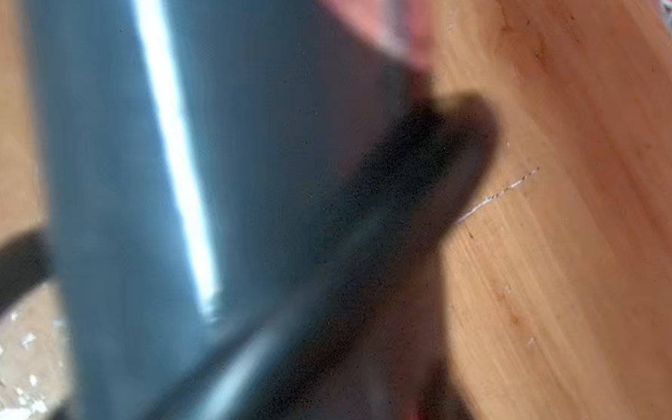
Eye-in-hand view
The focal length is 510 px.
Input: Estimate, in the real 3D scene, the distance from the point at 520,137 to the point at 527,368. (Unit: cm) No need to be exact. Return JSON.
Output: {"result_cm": 16}
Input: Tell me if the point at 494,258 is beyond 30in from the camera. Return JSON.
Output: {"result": false}
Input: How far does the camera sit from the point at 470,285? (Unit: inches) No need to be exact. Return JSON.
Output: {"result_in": 13}
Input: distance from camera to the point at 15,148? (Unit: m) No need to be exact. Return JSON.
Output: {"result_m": 0.34}
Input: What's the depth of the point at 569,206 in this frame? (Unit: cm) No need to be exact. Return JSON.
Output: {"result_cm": 37}
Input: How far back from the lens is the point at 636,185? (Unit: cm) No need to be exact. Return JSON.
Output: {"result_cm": 38}
